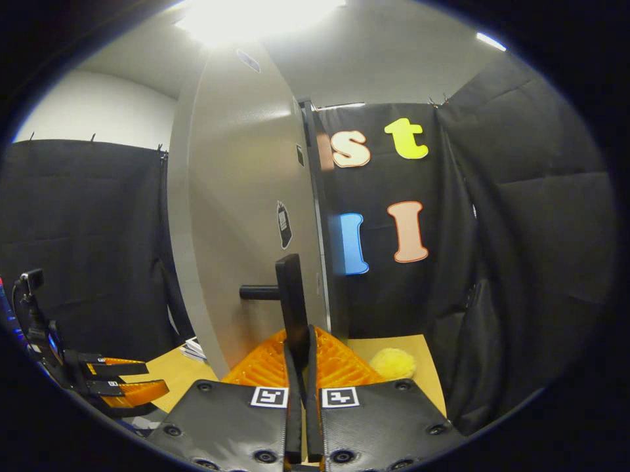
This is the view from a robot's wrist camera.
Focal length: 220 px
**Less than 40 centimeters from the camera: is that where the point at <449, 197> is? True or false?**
false

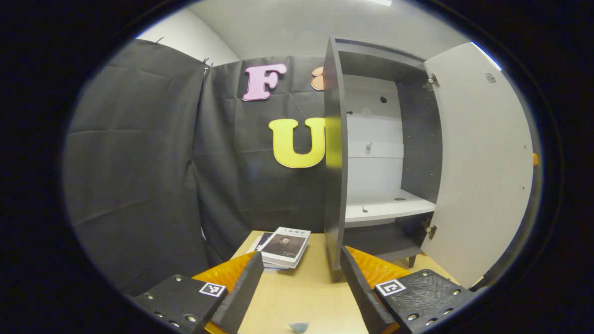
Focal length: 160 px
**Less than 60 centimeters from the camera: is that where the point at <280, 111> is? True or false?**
false

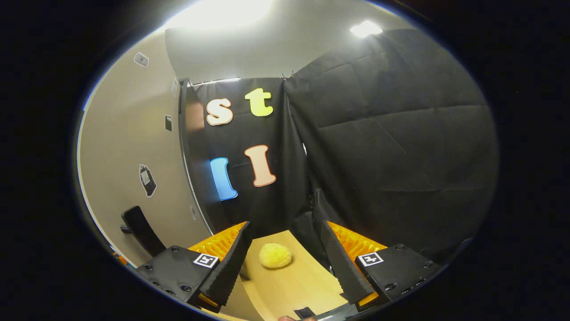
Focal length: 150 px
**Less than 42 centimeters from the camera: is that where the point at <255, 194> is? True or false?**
false

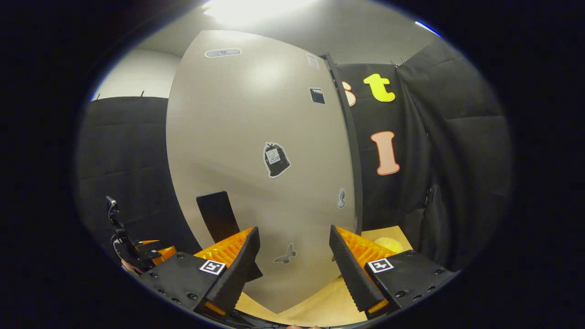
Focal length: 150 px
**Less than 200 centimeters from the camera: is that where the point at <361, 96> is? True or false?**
true

